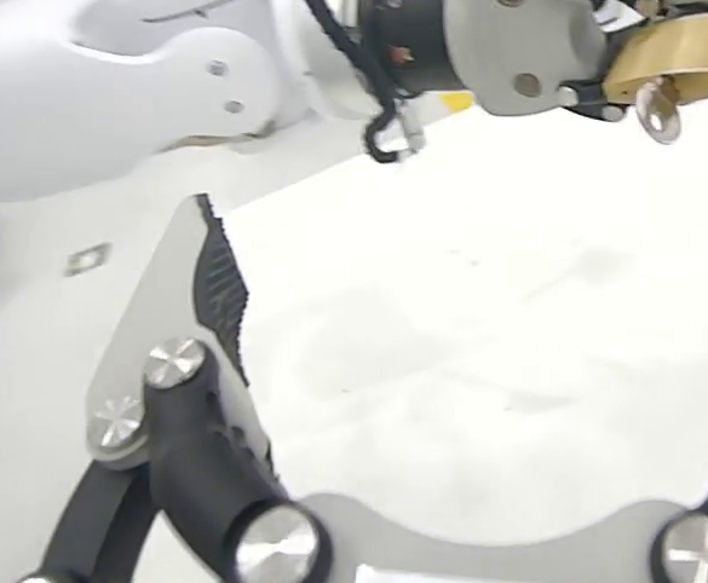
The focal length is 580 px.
Identify whichever of the spot at (x=138, y=34) and the spot at (x=3, y=569) lies farther from the camera.
A. the spot at (x=3, y=569)
B. the spot at (x=138, y=34)
A
Could you estimate how far the spot at (x=658, y=115) is from the camera?
A. 13.3 cm
B. 18.9 cm
B
Which is the closer of the two, the spot at (x=368, y=433) or the spot at (x=680, y=10)?
A. the spot at (x=680, y=10)
B. the spot at (x=368, y=433)
A
